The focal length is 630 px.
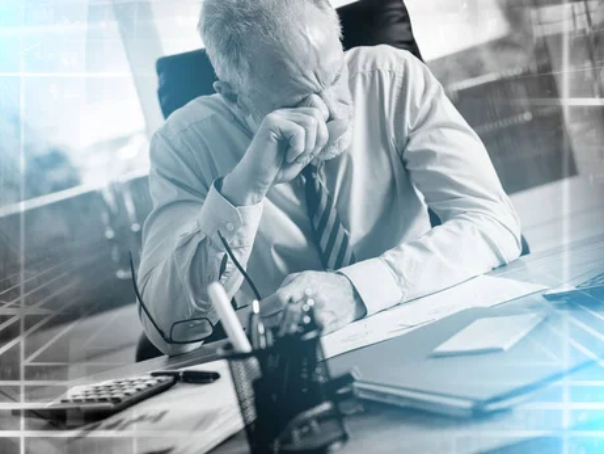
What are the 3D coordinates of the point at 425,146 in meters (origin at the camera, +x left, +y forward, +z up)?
(-0.23, 1.16, 0.15)

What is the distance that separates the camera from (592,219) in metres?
1.21

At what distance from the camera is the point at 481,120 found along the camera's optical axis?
1.21 m

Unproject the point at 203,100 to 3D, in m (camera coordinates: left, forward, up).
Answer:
(0.18, 1.15, 0.23)

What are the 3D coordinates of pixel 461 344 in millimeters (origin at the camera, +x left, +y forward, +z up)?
(-254, 1002, -187)

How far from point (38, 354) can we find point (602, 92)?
1196 mm

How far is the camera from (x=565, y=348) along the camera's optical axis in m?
1.04

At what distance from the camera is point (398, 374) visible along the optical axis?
933 millimetres

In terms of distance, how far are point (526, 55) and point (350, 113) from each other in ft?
1.27

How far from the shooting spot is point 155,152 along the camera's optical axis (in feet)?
3.81

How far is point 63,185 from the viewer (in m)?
1.18

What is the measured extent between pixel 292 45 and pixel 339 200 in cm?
28

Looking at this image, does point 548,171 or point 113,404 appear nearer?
point 113,404

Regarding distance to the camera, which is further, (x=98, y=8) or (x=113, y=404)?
(x=98, y=8)

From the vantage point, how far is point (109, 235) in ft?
3.79

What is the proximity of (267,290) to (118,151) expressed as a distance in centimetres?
39

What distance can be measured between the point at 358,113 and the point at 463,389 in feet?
1.69

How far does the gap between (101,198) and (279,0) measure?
18.8 inches

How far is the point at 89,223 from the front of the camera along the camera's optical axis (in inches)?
45.6

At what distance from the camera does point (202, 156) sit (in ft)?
3.70
